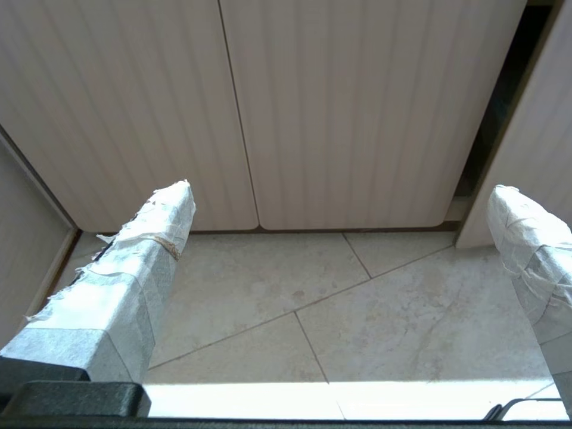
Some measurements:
Measured from the camera, the point at (336, 47) is 58.2 centimetres away.
The distance between the camera and the point at (269, 280) comes out to 89.0 centimetres.
Of the point at (472, 265) and the point at (298, 406), the more remote from the camera is the point at (472, 265).
The point at (270, 195) has a depth from the camera of 83.4 centimetres.
Measured in 3D, the distance from the point at (202, 389) to the point at (270, 195) is 40.3 centimetres.
From the lens, the point at (202, 389) is about 73.7 centimetres away.
The estimated distance from the point at (472, 265) to the point at (298, 406) is 50.1 centimetres.
distance from the point at (336, 47) to the point at (374, 136) is roughly 18.5 centimetres
